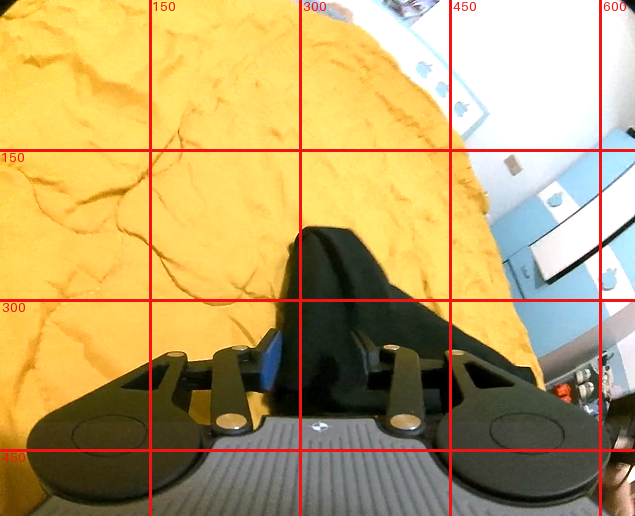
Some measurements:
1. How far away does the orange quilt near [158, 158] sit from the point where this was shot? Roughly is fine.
18 cm
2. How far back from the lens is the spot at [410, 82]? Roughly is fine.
111 cm
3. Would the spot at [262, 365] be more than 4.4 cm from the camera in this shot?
yes
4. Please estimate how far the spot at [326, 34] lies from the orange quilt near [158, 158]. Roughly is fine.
99 cm
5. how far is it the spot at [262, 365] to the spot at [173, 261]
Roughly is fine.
9 cm
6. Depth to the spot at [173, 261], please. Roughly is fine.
15 cm
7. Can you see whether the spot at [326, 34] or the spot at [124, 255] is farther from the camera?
the spot at [326, 34]
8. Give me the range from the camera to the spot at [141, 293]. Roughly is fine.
13 cm
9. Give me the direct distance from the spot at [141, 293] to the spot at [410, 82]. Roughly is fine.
138 cm
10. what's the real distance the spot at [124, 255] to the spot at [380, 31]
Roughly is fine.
170 cm
